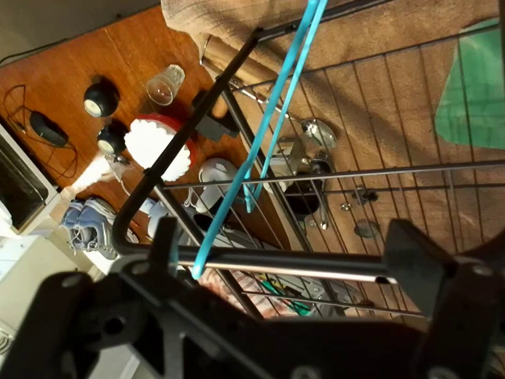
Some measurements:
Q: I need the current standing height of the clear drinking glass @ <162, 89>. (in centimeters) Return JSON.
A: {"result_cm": 6.3}
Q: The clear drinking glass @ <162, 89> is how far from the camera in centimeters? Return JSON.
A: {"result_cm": 64.4}
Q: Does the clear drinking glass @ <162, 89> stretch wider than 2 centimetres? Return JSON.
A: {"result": true}
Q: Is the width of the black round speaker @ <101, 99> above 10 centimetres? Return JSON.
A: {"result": false}
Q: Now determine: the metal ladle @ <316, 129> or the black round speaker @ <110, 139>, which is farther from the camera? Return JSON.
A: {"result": "black round speaker"}
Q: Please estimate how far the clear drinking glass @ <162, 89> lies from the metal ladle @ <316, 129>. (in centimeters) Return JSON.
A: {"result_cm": 26.1}
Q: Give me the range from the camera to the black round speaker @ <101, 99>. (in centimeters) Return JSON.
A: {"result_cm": 74.8}
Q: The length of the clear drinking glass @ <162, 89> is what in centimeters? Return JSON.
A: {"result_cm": 7.7}
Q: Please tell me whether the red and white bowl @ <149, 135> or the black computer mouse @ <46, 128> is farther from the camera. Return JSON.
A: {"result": "black computer mouse"}
